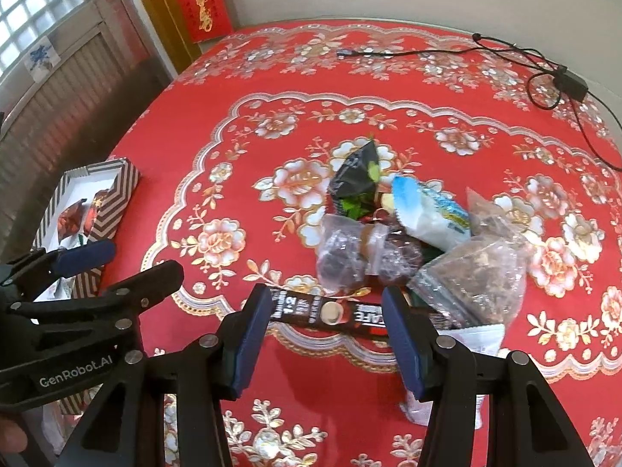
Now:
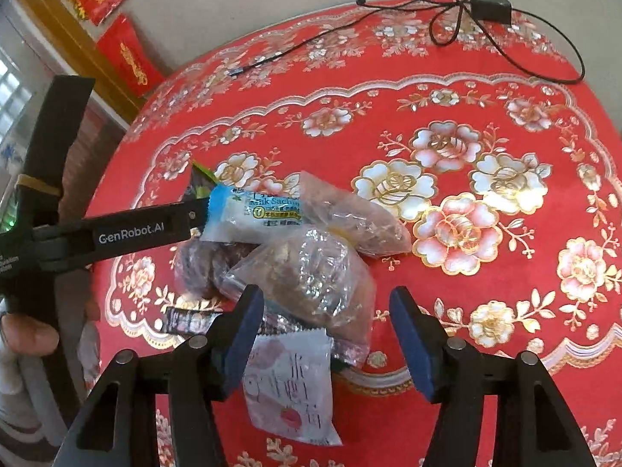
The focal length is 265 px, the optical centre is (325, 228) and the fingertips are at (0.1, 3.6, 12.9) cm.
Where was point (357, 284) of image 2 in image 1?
[522, 293]
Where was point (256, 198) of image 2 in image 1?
[440, 198]
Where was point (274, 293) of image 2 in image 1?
[465, 291]
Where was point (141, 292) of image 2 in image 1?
[219, 261]
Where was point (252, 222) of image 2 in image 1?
[441, 221]
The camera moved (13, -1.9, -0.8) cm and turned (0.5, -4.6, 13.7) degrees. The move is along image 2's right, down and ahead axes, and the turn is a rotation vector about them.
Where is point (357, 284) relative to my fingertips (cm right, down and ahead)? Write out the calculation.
In image 1: (522, 293)
Lens distortion: too large to triangulate
Depth ≈ 13.1 cm
Right of the camera = (x - centre x) * depth / focal length = (357 - 325) * 13.1 / 265 = 1.6 cm
Down from the camera = (y - centre y) * depth / focal length = (284 - 228) * 13.1 / 265 = 2.8 cm
From the fingertips = (right, down, depth) - fingertips = (1.6, 2.8, 13.1) - (0.1, 3.6, 12.9) = (1.5, -0.8, 0.2) cm
Between the fingers? yes
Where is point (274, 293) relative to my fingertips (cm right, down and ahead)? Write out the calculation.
In image 1: (465, 291)
Lens distortion: too large to triangulate
Depth ≈ 13.9 cm
Right of the camera ≈ -2.8 cm
Down from the camera ≈ 3.5 cm
From the fingertips = (right, down, depth) - fingertips = (-2.8, 3.5, 13.9) - (0.1, 3.6, 12.9) = (-2.9, -0.1, 1.0) cm
Between the fingers? maybe
